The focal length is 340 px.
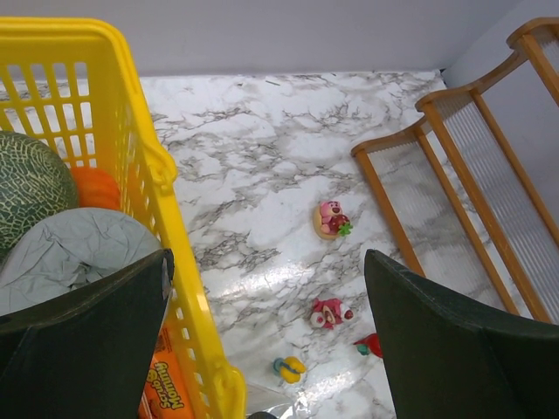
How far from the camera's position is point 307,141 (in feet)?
2.04

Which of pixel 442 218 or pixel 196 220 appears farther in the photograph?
pixel 442 218

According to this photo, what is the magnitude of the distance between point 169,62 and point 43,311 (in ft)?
1.80

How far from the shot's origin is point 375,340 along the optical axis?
1.614 ft

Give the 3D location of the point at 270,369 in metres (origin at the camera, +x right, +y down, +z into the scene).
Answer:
(-0.016, 0.214, 0.468)

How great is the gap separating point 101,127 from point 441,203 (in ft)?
2.00

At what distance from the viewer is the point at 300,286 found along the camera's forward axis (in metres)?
0.52

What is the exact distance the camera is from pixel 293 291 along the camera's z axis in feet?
1.70

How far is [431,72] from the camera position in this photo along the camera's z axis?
2.724 ft

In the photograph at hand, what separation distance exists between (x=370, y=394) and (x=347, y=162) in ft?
1.27

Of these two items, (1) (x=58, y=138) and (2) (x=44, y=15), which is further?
(2) (x=44, y=15)

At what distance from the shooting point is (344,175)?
626 mm

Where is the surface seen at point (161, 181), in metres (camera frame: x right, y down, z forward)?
(-0.089, -0.024, 0.251)

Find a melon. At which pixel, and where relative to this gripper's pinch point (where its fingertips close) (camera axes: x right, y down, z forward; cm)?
(26, 187), offset (-20.6, -4.1, 13.3)

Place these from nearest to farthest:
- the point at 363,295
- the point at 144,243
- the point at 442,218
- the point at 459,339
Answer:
the point at 459,339 → the point at 144,243 → the point at 363,295 → the point at 442,218

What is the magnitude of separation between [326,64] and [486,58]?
0.40 meters

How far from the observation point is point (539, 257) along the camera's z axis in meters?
0.72

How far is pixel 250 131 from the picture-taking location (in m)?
0.58

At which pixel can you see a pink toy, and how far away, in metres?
(328, 312), 0.478 metres
